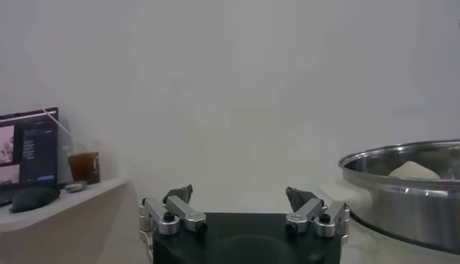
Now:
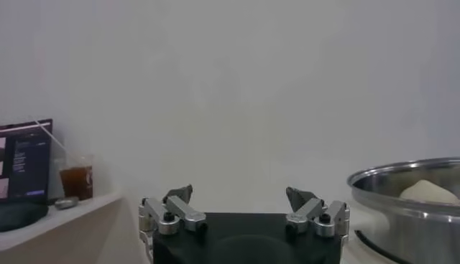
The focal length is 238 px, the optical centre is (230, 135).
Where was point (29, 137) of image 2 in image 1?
[36, 125]
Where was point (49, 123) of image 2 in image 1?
[55, 111]
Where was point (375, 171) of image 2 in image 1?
[365, 154]
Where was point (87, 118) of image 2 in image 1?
[91, 106]
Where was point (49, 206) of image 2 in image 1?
[60, 190]
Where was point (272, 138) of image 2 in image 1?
[271, 124]
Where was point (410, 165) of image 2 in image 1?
[397, 148]
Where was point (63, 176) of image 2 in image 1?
[71, 161]
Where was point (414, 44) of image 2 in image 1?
[410, 30]
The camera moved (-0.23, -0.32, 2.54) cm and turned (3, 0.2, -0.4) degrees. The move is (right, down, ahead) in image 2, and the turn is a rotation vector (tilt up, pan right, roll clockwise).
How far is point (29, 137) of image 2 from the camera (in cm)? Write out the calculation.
Match in image 1: (36, 125)
Lens distortion: small
Without the rotation = (36, 125) rotated by (-3, -0.2, 0.4) degrees = (35, 136)
Parallax in x = 35 - 29 = 6 px, too small to triangulate
Depth ≈ 69.2 cm
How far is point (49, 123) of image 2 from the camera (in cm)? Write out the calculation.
Match in image 1: (55, 111)
Lens distortion: small
Without the rotation = (55, 111) rotated by (-3, -0.2, 0.4) degrees = (55, 122)
Parallax in x = 55 - 49 = 6 px, too small to triangulate
Depth ≈ 70.1 cm
